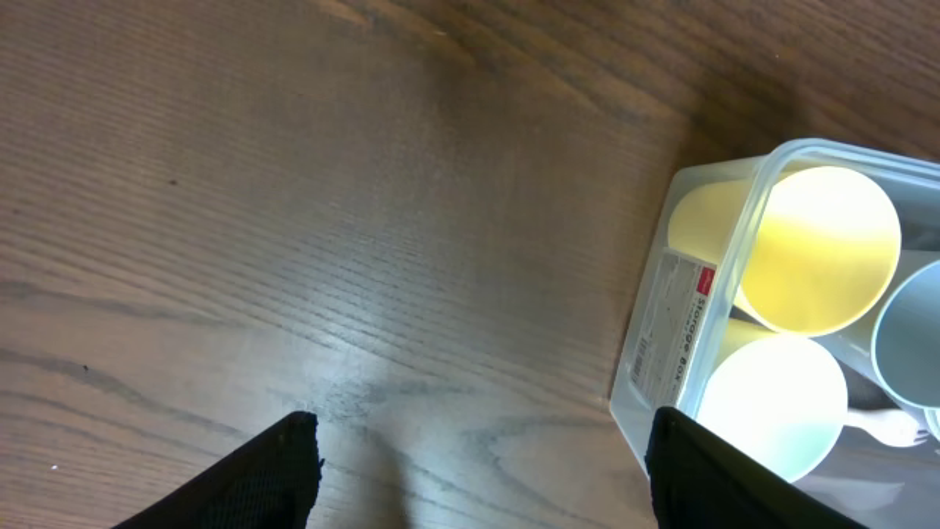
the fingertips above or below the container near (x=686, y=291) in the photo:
below
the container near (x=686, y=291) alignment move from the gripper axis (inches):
right: 4.0 / down: 1.6
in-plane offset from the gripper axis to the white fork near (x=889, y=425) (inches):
right: 11.1 / down: 6.5
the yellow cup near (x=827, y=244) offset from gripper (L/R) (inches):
right: 6.8
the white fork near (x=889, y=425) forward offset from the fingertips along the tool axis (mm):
169
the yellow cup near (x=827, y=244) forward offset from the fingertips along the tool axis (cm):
14.0
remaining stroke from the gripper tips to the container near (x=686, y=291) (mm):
130
